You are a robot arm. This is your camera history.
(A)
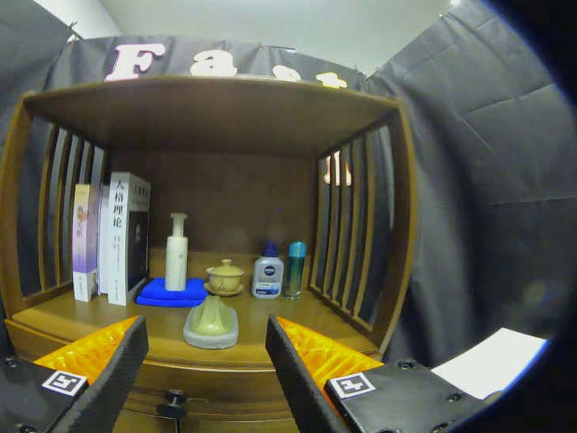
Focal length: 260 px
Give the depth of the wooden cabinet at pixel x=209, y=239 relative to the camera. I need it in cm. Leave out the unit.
57.8
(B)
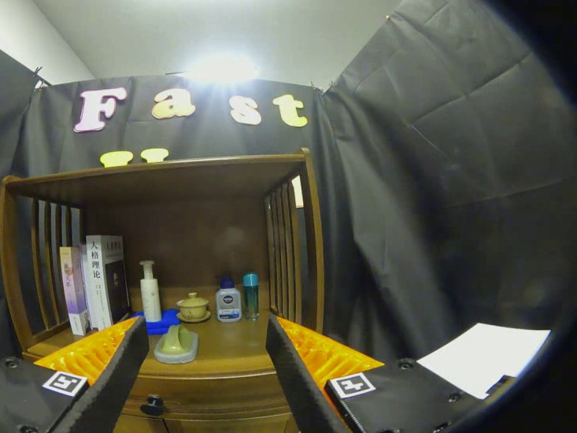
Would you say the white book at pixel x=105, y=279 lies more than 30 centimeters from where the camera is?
yes
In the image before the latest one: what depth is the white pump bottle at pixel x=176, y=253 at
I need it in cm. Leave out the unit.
45.7
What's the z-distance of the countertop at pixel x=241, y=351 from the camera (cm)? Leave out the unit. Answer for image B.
41.6
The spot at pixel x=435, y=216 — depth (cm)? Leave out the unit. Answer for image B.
90.3
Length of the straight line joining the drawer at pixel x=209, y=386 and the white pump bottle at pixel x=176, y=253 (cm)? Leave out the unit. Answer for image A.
30.1
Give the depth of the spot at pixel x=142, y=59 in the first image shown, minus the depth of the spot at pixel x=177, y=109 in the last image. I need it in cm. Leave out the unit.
-28.1
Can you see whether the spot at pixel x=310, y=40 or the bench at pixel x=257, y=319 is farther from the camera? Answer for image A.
spot at pixel x=310, y=40
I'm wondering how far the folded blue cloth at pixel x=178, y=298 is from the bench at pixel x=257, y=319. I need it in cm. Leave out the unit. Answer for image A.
14.5
